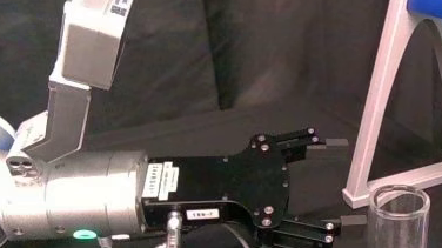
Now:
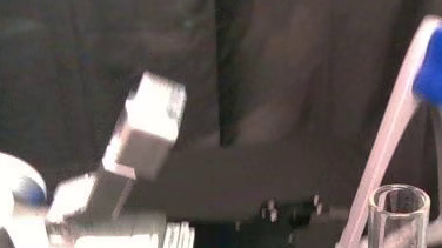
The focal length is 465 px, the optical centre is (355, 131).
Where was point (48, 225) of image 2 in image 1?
[10, 163]
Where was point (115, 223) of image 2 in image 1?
[88, 162]
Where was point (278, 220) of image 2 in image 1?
[269, 149]
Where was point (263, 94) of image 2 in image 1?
[258, 51]
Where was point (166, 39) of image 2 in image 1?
out of view
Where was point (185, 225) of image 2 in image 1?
[168, 164]
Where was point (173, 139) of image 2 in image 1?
[122, 39]
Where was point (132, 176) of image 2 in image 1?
[86, 89]
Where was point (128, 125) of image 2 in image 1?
[68, 24]
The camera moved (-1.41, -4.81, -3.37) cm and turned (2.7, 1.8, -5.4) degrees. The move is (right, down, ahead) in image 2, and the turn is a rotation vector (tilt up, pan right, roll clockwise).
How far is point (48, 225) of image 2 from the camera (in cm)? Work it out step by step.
Match in image 1: (10, 163)
Lens distortion: too large to triangulate
Estimated depth ≈ 29.4 cm
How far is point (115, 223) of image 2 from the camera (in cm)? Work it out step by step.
Match in image 1: (88, 162)
Lens distortion: small
Corrected for the turn = (88, 162) rotated by (-2.7, -1.8, 5.4) degrees = (65, 158)
Parallax in y = 158 − 223 = -65 px
Pixels from centre = 158 − 131 = 27 px
Depth = (focal length × move down − pixels from centre × move ahead) / parallax = (465 × (-4.81) − 27 × (-3.37)) / (-65) = (-2236.65 − (-90.99)) / (-65) = -2145.66 / (-65) = 33.0 cm
